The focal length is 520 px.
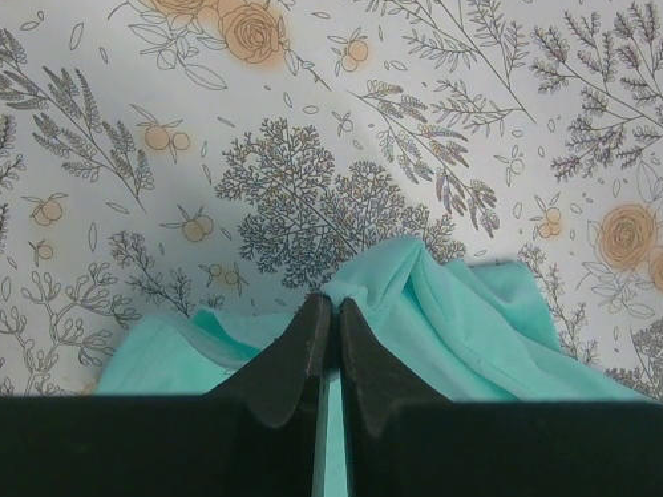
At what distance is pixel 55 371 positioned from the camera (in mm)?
260

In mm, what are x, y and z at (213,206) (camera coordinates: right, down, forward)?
(-58, -21, 258)

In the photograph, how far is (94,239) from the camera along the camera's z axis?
25.1cm

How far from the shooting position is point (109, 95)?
0.240 m

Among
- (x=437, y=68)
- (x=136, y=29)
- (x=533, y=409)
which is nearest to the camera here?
(x=533, y=409)

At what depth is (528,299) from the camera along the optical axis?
28.7cm

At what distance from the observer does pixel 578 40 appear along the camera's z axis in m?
0.276

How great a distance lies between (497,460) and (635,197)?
320mm

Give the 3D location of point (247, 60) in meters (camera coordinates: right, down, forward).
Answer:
(-0.040, -0.090, 0.248)

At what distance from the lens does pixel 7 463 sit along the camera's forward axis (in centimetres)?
3.1

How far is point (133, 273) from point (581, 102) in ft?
0.832

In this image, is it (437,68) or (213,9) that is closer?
(213,9)

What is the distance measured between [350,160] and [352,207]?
2.5 cm

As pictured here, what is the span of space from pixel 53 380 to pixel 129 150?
4.78 inches

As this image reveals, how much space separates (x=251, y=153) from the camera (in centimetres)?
25.7

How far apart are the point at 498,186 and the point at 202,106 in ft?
0.527

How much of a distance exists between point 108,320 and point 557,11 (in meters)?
0.281

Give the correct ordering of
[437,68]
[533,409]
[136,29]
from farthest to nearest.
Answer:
[437,68], [136,29], [533,409]

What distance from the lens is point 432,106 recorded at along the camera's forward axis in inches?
10.57

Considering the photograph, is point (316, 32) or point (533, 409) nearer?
point (533, 409)

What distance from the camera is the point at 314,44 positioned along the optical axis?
0.252 meters

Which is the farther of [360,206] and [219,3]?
[360,206]

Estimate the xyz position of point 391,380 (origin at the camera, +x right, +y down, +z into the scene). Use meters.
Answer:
(0.010, 0.022, 0.086)
